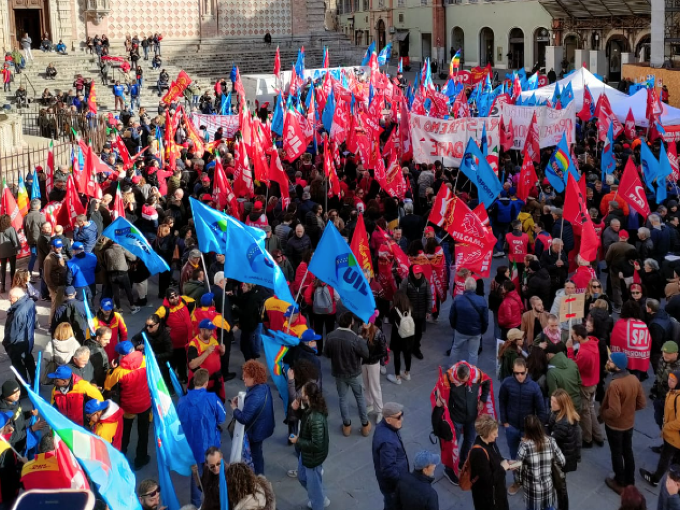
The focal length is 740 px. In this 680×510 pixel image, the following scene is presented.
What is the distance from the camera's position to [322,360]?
10.4 m

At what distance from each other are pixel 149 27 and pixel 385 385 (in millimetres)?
35164

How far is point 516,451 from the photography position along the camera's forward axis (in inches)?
293

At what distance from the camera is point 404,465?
621 centimetres

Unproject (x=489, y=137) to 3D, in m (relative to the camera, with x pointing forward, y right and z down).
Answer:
(17.77, 3.57, -2.80)

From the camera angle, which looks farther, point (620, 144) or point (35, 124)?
point (35, 124)

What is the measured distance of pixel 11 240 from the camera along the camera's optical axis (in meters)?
12.4

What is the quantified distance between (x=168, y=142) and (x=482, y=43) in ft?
128

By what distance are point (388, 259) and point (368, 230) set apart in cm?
193

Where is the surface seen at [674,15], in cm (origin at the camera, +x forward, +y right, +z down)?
(3369, 1515, -1088)

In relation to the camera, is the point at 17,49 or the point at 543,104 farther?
the point at 17,49

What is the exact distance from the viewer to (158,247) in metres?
12.1

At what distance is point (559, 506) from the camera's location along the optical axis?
21.2 feet

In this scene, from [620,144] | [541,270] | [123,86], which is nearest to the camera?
[541,270]

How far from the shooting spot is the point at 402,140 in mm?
18266

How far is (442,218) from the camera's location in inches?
451

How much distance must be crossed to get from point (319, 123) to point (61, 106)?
1013 centimetres

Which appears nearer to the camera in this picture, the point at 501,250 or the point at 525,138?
the point at 501,250

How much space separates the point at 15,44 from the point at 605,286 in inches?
1297

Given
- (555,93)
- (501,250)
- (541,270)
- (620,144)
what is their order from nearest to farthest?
1. (541,270)
2. (501,250)
3. (620,144)
4. (555,93)

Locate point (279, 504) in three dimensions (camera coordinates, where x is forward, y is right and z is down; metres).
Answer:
(7.19, -0.58, 2.42)

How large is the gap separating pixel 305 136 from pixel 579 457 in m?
12.8

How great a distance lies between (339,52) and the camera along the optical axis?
4428cm
